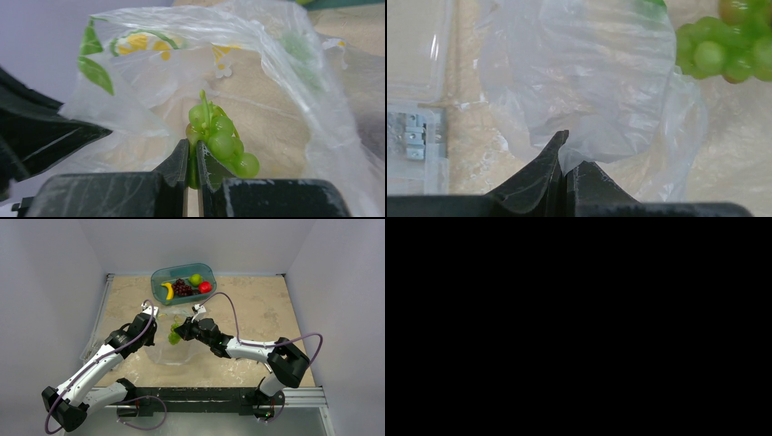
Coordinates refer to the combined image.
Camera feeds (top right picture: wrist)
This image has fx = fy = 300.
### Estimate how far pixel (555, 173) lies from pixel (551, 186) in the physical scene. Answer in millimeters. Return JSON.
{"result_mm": 11}

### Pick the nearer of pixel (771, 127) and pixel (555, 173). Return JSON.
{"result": "pixel (555, 173)"}

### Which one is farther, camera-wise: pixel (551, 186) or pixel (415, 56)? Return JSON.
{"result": "pixel (415, 56)"}

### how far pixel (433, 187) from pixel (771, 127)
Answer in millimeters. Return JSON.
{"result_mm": 351}

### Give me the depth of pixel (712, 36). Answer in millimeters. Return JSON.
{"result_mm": 168}

